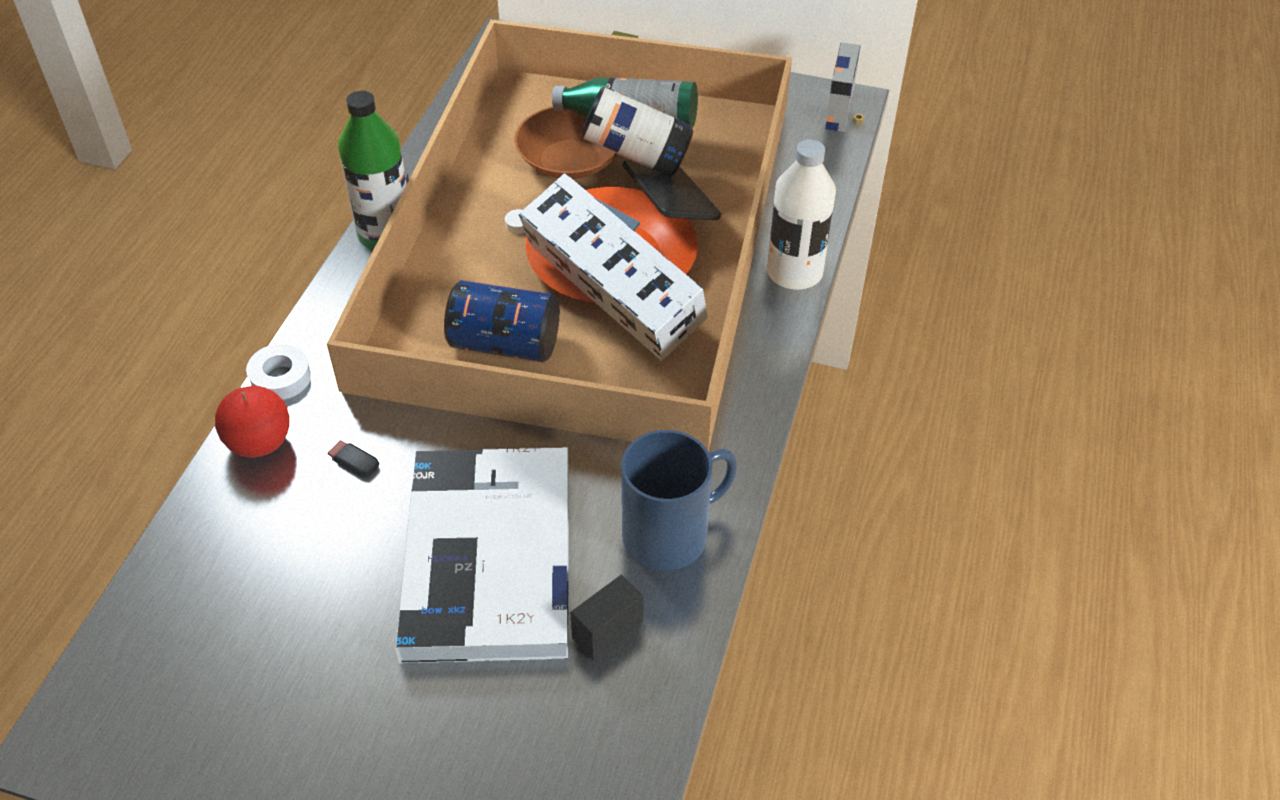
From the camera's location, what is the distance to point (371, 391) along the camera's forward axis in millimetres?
1370

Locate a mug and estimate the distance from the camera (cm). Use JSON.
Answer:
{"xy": [669, 476], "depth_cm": 125.7}

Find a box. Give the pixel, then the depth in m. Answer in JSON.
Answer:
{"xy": [614, 266], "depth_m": 1.375}

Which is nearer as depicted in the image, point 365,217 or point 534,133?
point 365,217

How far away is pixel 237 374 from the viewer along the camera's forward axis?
2.238 m

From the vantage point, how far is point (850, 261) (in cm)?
206.9

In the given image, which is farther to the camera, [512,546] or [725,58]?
[725,58]

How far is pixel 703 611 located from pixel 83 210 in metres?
1.820

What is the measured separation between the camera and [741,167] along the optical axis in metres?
1.627

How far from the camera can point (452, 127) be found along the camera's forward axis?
1603mm

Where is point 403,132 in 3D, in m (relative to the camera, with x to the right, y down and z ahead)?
(-0.488, -0.552, 2.677)

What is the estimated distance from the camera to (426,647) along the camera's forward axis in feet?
3.794

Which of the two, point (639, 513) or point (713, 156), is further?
point (713, 156)

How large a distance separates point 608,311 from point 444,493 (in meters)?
0.292

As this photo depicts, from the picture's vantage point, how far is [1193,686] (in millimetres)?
1857

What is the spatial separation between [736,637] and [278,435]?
2.785 feet

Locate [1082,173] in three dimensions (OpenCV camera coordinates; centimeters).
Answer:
(88.8, -45.4, 260.3)

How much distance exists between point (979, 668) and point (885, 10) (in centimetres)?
93.3

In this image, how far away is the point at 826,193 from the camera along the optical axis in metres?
1.398
